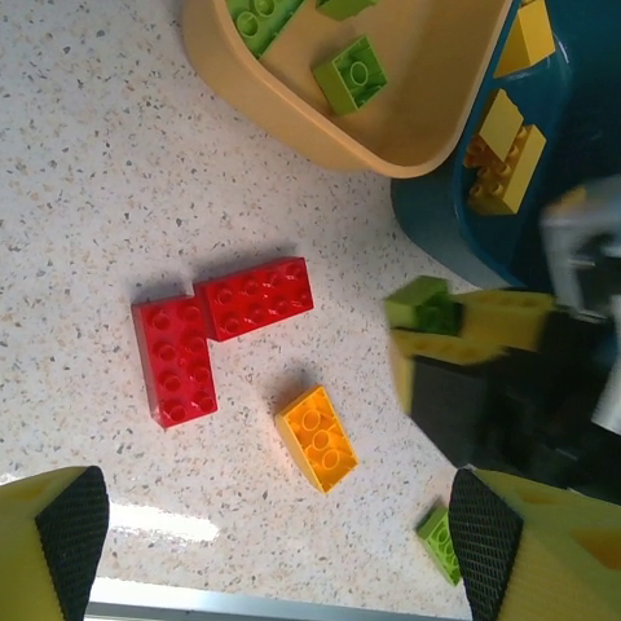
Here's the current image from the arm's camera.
Question: If a plate must go to the right of both the red lego at (x=247, y=300) and the yellow-orange lego at (x=528, y=45) in the image, which one must it go beside, the yellow-orange lego at (x=528, y=45) or the red lego at (x=247, y=300)?
Answer: the yellow-orange lego

Question: With pixel x increasing to the right, is the yellow-orange lego at (x=528, y=45)'s x-coordinate minus the image centre's x negative or positive?
Answer: positive

